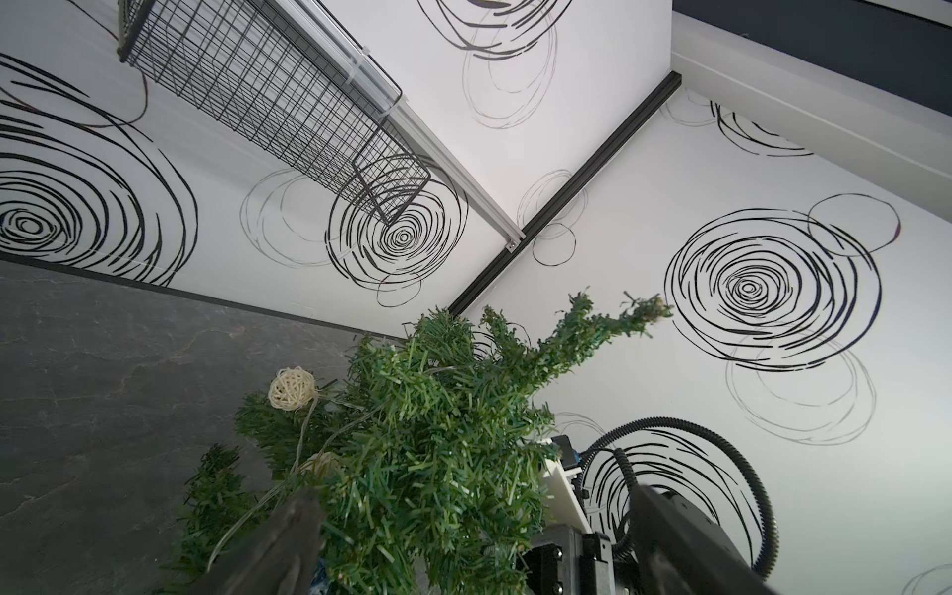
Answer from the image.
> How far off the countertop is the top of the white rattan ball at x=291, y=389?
Approximately 234 mm
